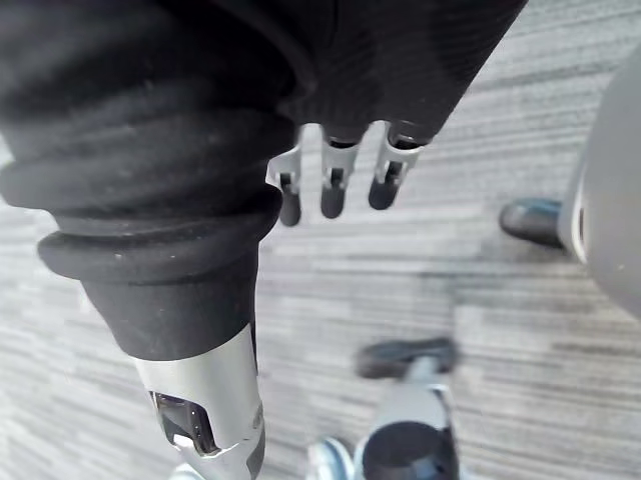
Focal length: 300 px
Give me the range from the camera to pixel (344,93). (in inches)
roughly 2.8 in
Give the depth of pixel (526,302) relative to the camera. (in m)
roughly 0.503 m
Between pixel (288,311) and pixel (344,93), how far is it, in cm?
roughly 66.1 cm
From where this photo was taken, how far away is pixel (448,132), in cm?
roughly 54.0 cm
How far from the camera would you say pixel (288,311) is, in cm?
roughly 70.4 cm
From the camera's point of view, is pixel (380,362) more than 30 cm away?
yep
